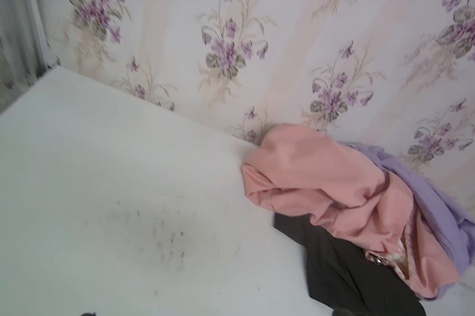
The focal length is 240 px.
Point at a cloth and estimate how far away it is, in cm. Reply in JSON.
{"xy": [355, 277], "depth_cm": 32.7}
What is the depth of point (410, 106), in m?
0.441
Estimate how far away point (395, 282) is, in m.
0.325
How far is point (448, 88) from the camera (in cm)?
41.3
